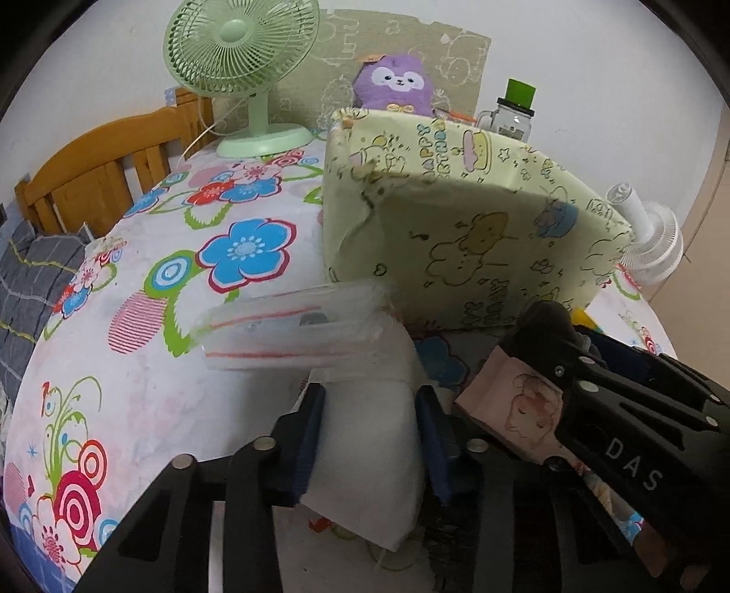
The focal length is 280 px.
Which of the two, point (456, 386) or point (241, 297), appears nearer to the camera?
point (456, 386)

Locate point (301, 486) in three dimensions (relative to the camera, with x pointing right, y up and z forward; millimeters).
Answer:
(-19, -49, 70)

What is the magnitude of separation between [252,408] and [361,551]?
0.088 m

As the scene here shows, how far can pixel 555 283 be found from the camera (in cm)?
14.2

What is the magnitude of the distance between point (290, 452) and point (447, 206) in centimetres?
9.8

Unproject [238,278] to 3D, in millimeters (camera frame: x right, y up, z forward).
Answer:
(-93, 29, 186)

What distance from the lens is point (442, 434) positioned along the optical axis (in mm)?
82

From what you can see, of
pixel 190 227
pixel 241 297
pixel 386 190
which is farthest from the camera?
pixel 190 227

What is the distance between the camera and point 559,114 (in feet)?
1.363

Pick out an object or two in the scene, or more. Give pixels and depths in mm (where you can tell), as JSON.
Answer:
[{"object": "bench", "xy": [137, 365], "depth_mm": 132}, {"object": "white cloth pouch", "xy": [365, 438], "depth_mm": 96}, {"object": "clear plastic zip bag", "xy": [297, 329]}]

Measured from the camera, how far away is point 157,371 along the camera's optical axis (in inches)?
5.23

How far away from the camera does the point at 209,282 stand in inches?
7.15

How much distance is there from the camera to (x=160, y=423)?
4.50 inches

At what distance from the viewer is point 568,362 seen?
93 millimetres

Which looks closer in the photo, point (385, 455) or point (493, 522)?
point (493, 522)

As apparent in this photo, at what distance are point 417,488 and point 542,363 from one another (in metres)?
0.077

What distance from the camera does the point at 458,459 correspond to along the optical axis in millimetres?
71

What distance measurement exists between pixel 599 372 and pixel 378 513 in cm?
9.4
